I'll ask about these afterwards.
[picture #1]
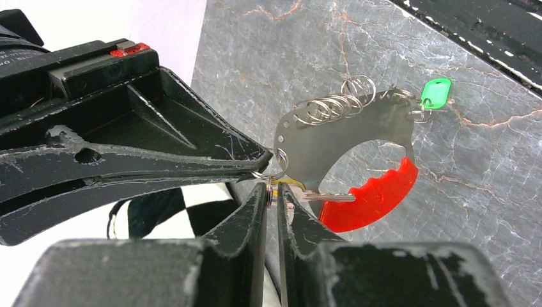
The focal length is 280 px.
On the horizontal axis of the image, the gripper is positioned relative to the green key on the left.
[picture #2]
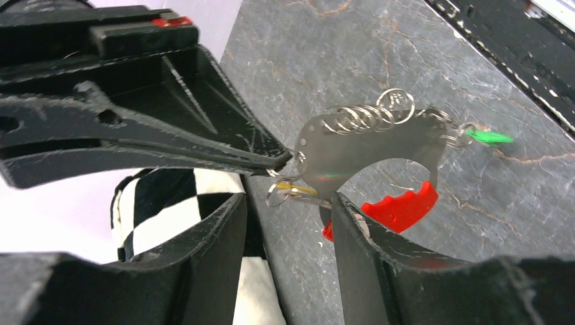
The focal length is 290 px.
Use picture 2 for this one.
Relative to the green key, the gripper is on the left.
